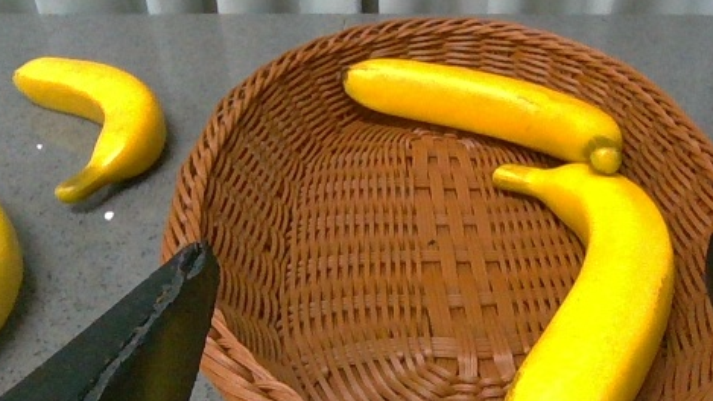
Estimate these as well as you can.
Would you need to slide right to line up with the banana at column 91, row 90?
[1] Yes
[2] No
2

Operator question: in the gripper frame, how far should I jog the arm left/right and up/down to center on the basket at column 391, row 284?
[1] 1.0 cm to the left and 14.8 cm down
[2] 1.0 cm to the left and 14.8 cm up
1

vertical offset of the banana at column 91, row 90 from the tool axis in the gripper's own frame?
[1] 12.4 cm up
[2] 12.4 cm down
2

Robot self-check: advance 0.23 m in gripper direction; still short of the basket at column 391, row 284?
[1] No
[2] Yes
1

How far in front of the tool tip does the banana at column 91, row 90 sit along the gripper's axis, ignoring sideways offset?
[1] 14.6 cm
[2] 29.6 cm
2

